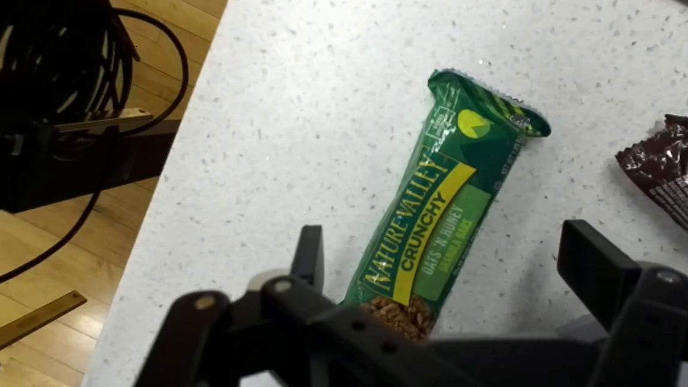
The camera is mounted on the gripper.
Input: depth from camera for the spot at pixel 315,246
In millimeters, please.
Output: 141 mm
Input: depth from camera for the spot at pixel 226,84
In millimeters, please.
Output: 209 mm
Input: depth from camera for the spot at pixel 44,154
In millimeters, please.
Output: 305 mm
